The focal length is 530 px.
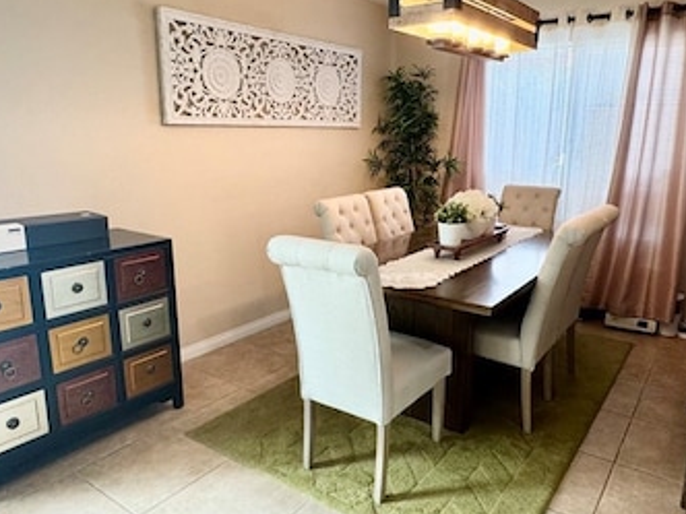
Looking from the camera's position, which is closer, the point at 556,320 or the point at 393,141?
the point at 556,320

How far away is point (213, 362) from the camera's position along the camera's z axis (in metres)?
3.37

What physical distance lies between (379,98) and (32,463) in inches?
141

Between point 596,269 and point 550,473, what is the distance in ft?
6.95

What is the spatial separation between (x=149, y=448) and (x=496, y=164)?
128 inches

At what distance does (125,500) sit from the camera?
211cm

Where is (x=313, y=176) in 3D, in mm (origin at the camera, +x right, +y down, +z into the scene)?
(-213, -624, 4110)

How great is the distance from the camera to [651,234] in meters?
3.61

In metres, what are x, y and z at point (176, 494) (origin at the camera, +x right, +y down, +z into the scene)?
(-0.65, 0.94, 2.14)

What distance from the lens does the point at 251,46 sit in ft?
11.1

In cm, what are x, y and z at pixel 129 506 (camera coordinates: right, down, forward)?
(-81, 95, 208)

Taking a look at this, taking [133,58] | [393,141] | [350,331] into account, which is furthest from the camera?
[393,141]

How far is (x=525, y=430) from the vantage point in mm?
2487

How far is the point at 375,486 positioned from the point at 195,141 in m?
2.22

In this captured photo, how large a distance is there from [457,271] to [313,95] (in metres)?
2.02

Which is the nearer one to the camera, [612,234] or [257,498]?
[257,498]

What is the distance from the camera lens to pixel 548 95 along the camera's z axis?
394 cm

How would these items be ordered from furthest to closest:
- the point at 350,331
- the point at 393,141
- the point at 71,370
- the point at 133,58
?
the point at 393,141 → the point at 133,58 → the point at 71,370 → the point at 350,331

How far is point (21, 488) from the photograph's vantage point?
2.20 meters

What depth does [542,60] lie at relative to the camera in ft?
12.8

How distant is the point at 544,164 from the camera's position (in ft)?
13.2

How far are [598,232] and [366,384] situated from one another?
132cm
